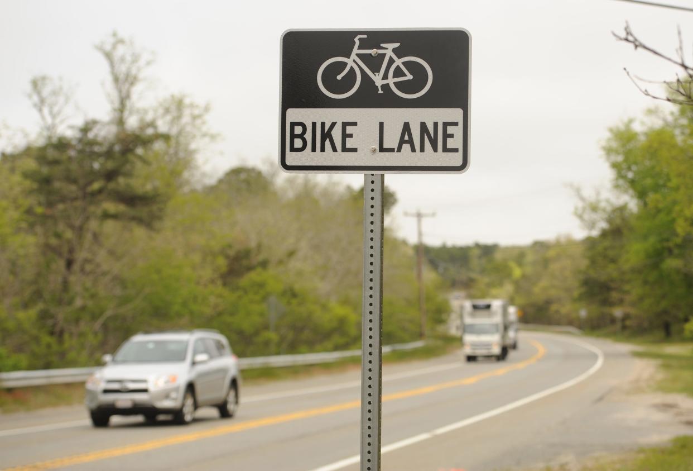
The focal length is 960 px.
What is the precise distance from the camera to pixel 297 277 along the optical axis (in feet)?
153

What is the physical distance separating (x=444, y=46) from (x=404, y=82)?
0.73ft

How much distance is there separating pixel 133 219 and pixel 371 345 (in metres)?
28.6

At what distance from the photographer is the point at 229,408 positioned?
1944cm

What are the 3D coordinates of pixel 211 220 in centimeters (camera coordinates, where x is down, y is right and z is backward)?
(-60, -540, -3834)

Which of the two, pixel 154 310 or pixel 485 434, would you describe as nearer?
pixel 485 434

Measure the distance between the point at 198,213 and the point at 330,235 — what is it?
22655mm

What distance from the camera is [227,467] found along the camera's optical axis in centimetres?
1215

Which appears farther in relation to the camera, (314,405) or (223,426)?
(314,405)

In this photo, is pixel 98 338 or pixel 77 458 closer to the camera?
pixel 77 458

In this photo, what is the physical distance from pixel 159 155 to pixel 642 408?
23725 mm

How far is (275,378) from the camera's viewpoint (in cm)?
3391

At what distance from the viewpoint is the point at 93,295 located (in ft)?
97.5

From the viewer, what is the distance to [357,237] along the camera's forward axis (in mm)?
60531

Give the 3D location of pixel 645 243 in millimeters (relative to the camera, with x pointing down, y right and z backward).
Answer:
(464, 17732, -56969)

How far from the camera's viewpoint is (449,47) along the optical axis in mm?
3992

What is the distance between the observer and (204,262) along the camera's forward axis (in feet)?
126

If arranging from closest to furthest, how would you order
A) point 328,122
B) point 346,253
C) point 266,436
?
point 328,122
point 266,436
point 346,253

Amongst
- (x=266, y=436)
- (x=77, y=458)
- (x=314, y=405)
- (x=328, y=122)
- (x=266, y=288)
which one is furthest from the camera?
(x=266, y=288)

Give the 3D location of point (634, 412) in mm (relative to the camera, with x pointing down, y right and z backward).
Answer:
(3789, 6173, -20562)

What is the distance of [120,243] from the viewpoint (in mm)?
32656

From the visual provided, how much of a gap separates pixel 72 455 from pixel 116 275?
1918cm

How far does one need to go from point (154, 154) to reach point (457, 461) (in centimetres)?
2750
